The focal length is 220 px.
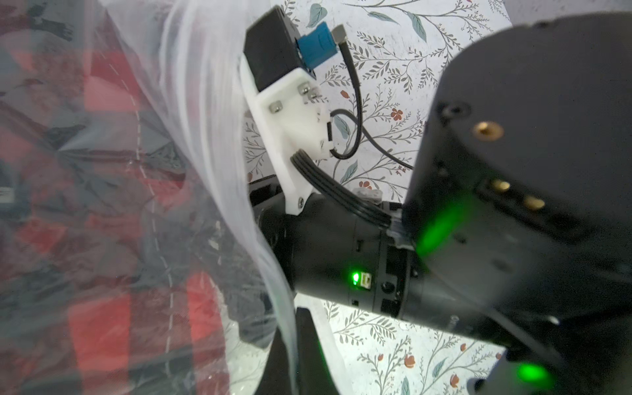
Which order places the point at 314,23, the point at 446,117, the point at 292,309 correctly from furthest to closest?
the point at 314,23, the point at 292,309, the point at 446,117

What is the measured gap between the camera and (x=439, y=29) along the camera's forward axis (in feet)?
0.941

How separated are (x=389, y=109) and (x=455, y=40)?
0.491 ft

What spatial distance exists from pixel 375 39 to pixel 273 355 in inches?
11.98

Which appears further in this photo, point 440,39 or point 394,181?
point 440,39

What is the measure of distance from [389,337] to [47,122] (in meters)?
0.313

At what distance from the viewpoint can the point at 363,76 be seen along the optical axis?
24.9 centimetres

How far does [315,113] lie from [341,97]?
0.141m

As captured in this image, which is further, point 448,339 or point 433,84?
point 433,84

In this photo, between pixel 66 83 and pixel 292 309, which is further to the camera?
pixel 66 83

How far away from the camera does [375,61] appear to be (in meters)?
0.256

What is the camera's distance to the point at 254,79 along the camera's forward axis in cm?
10.0

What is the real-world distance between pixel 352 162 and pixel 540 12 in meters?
0.408

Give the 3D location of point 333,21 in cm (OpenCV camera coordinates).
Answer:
(3.7, -18.1, 24.4)

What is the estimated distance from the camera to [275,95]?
100mm

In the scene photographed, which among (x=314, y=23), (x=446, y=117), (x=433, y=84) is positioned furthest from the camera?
(x=433, y=84)

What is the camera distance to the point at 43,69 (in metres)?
0.136

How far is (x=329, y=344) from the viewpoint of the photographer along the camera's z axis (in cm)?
21.0

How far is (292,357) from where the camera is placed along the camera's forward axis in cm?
6.6

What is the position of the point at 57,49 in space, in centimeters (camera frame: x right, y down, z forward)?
(-15.5, -8.8, 14.0)

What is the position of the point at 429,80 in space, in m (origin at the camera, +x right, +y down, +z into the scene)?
(0.160, -0.134, 0.273)

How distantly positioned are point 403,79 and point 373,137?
8.4 centimetres

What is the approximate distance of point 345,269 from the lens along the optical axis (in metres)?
0.112
